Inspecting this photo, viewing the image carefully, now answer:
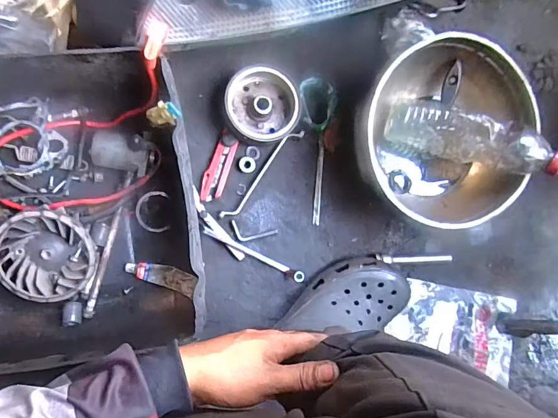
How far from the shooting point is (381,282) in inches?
23.56

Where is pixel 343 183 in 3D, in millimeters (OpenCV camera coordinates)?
(96, -38, 637)

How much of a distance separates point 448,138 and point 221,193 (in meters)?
0.340

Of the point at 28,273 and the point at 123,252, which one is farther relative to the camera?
the point at 123,252

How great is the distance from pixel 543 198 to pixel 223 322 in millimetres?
539

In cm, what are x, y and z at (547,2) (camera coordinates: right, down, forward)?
(40.7, -31.4, 68.9)

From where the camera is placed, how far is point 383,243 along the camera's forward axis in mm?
657

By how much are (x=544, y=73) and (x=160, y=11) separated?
1.959 feet

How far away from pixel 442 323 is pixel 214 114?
483mm

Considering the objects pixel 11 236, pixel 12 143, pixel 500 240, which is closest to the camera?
pixel 11 236

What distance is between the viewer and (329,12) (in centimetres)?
54.4

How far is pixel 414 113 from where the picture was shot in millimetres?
594

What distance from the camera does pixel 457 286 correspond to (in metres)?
0.675

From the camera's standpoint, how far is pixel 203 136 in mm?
633

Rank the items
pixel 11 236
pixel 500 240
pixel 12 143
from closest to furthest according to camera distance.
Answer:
pixel 11 236
pixel 12 143
pixel 500 240

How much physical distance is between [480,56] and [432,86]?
0.081 metres

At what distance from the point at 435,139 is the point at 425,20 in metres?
0.181

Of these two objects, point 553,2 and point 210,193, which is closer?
point 210,193

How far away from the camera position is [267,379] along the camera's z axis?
32.1 centimetres

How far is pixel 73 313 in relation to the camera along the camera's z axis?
543mm

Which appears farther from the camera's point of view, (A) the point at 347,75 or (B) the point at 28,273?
(A) the point at 347,75

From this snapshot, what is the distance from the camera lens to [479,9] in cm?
68.1

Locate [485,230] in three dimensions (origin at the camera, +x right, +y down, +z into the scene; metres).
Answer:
(0.325, 0.037, 0.680)
